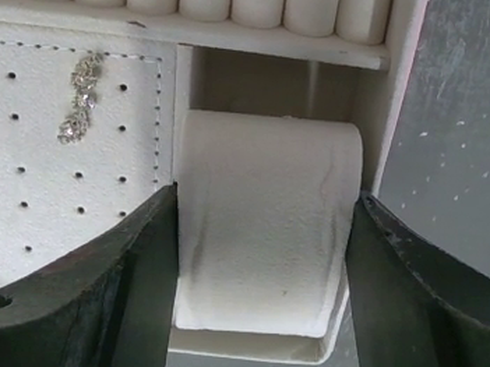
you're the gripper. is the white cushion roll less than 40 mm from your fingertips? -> yes
